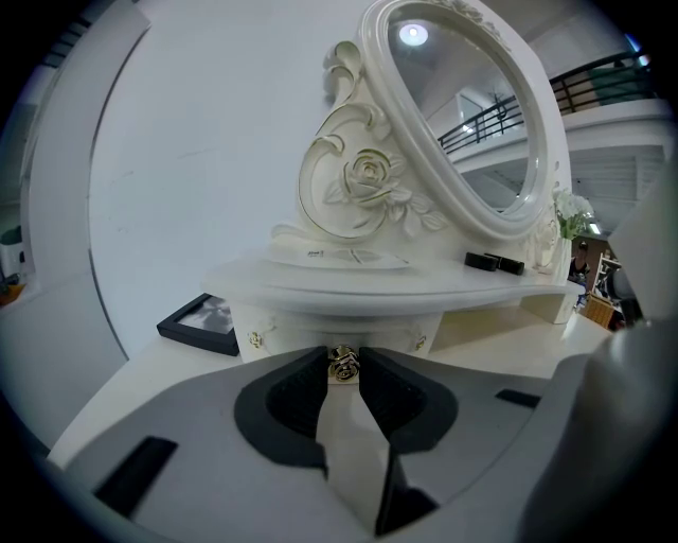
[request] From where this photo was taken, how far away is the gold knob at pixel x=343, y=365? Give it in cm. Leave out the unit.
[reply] 10.0
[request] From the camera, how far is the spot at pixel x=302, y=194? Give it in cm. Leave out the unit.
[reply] 18.0
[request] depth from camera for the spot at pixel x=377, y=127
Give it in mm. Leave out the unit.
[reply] 163
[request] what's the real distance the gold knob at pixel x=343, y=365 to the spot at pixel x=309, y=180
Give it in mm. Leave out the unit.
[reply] 193
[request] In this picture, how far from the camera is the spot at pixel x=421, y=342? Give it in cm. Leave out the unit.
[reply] 11.4
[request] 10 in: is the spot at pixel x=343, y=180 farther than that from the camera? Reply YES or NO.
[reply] NO
